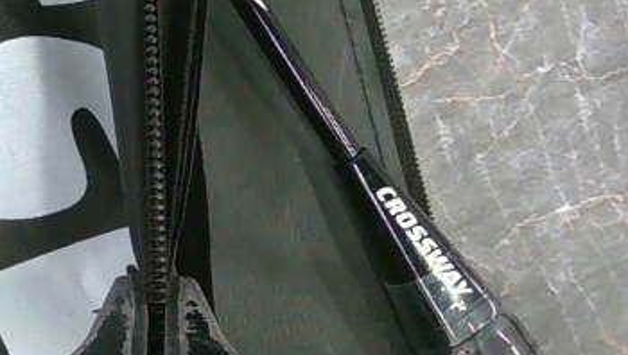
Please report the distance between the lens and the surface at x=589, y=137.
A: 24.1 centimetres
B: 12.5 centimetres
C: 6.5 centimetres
A
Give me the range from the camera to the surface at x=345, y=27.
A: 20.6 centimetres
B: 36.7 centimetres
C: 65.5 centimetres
A
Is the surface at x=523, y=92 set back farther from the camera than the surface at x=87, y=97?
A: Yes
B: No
A
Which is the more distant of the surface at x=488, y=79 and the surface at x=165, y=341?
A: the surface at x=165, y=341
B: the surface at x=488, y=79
B
